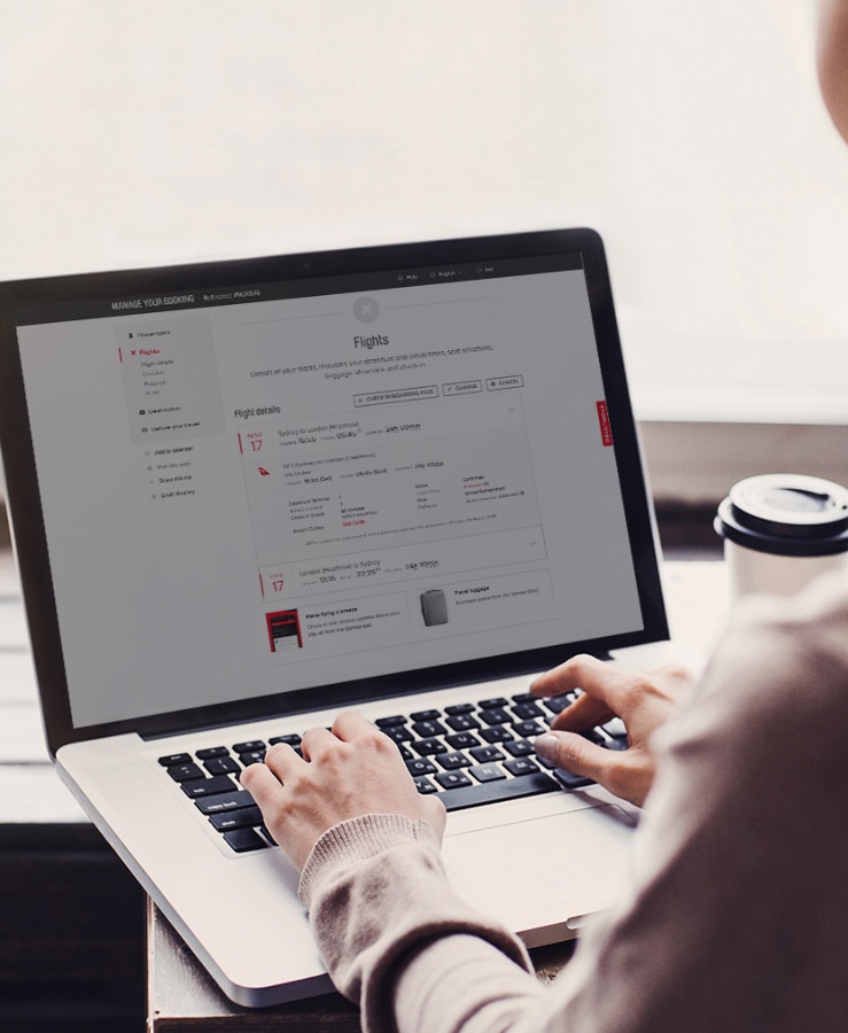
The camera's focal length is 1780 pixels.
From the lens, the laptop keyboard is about 86 centimetres away.
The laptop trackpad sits 78 centimetres from the camera.
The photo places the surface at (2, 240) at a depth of 114 centimetres.
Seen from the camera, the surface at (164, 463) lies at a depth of 90 centimetres.
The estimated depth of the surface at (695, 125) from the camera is 117 centimetres.
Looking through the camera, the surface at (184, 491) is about 90 centimetres away.
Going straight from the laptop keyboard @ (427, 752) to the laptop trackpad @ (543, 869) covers 10 centimetres.
